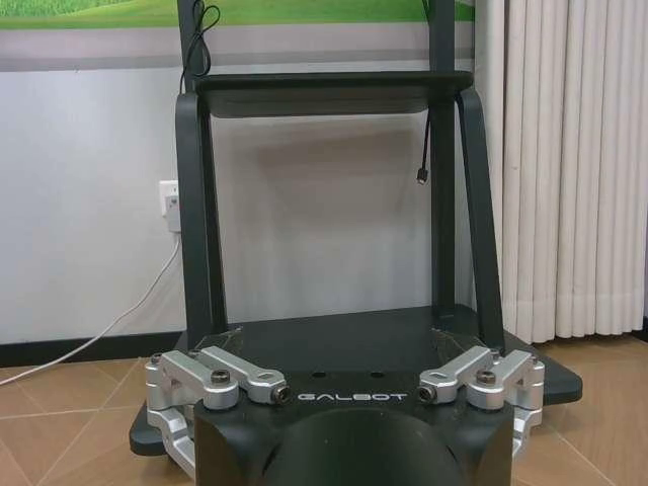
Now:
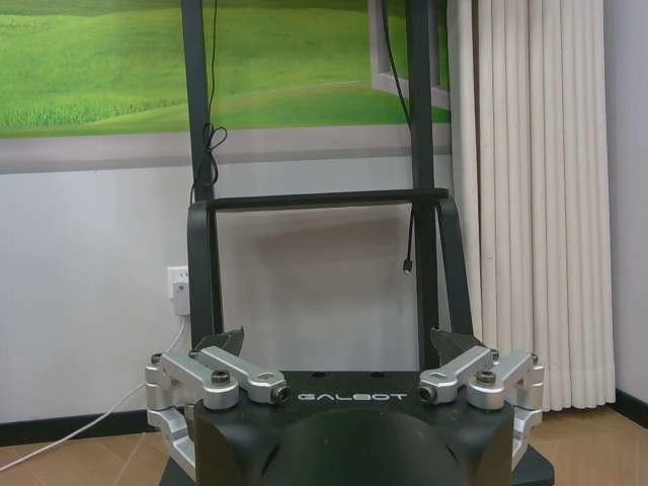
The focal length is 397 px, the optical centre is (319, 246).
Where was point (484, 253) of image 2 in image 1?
[508, 163]
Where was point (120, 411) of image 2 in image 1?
[112, 335]
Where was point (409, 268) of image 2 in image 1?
[424, 178]
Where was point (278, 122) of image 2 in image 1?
[280, 17]
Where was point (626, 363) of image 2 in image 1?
out of view
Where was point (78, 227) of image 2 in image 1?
[60, 134]
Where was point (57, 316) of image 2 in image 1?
[42, 233]
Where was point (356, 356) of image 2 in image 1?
[364, 282]
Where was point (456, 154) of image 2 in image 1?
[479, 54]
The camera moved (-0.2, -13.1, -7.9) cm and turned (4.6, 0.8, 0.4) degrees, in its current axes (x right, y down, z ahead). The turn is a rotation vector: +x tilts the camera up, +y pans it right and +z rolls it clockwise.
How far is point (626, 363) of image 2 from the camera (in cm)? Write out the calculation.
Match in image 1: out of view, so can't triangulate
Estimated depth ≈ 98.1 cm
